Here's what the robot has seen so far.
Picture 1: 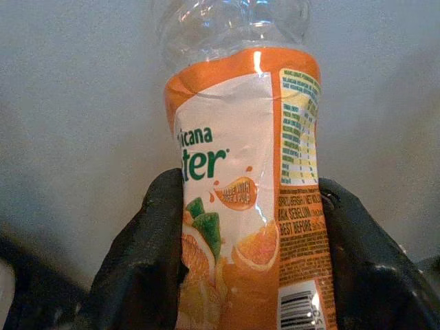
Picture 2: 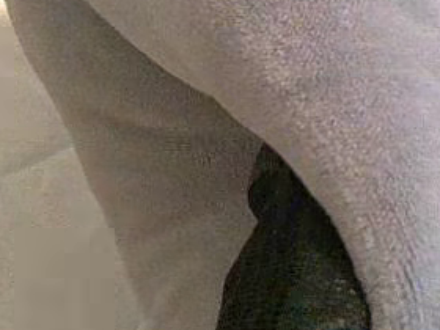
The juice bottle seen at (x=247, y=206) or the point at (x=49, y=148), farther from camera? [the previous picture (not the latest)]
The point at (x=49, y=148).

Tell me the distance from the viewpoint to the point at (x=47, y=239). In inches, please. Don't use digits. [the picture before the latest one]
Fourteen inches.

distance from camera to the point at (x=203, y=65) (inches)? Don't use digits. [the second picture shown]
Three inches.

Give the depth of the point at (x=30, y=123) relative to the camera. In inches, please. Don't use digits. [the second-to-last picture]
Ten inches.

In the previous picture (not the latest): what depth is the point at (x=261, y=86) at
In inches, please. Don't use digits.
Three inches.

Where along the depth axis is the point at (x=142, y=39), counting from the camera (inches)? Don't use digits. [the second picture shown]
Three inches.

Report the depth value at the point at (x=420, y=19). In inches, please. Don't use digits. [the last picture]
Three inches.

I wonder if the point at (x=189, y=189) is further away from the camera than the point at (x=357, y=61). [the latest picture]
Yes.

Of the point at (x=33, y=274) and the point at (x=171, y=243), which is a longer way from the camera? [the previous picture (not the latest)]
The point at (x=33, y=274).

